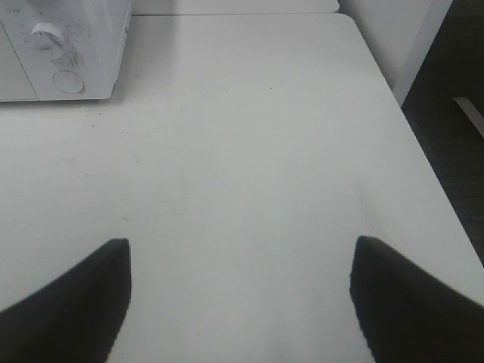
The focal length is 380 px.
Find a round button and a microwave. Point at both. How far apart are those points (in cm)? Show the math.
Round button: at (68, 81), depth ≈ 48.0 cm
Microwave: at (63, 45), depth ≈ 42.5 cm
Difference in the image plane ≈ 3.3 cm
Depth difference = 48.0 - 42.5 = 5.5 cm
Total distance = √(difference in the image plane² + depth difference²) = √(3.3² + 5.5²) = 6.4 cm
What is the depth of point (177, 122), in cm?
50.6
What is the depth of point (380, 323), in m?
0.102
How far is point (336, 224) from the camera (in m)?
0.408
